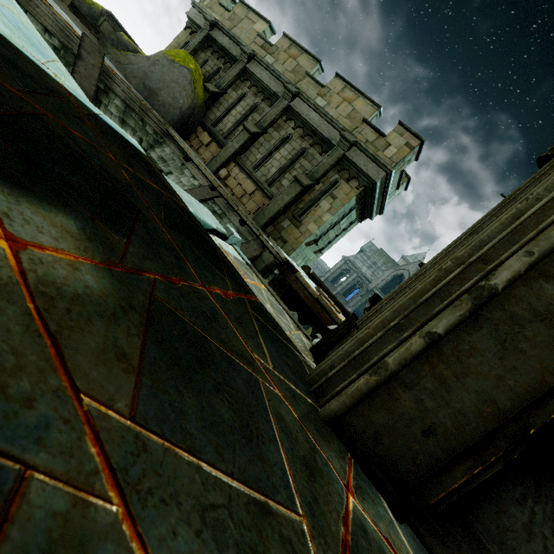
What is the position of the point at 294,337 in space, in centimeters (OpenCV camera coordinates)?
(26, 88, 407)

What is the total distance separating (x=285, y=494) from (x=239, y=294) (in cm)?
123

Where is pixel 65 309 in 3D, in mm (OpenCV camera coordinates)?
(-482, 74, 631)

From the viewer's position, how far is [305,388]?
1596 millimetres

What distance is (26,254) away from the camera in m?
0.65

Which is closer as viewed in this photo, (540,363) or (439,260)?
(540,363)

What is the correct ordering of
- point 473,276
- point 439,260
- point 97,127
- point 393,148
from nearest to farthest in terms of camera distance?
point 473,276 < point 97,127 < point 439,260 < point 393,148

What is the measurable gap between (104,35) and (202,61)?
4.49 meters

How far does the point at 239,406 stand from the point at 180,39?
1950 centimetres

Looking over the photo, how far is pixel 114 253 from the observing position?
974 mm

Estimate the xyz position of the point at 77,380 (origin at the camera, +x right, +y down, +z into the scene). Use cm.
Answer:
(-38, 20, 53)

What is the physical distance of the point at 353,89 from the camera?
1116 centimetres

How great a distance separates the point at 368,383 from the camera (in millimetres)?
1420

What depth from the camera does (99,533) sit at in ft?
1.31

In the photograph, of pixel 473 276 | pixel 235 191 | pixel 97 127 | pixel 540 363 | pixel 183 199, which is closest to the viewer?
pixel 540 363

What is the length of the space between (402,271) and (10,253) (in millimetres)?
51779

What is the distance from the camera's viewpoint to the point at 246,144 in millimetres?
12023

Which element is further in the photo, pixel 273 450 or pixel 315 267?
pixel 315 267

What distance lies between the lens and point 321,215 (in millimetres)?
10938

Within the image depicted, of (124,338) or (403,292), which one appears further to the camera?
(403,292)

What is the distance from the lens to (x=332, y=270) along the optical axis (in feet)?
168

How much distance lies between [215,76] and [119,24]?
4136 mm

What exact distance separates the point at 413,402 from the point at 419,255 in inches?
3067
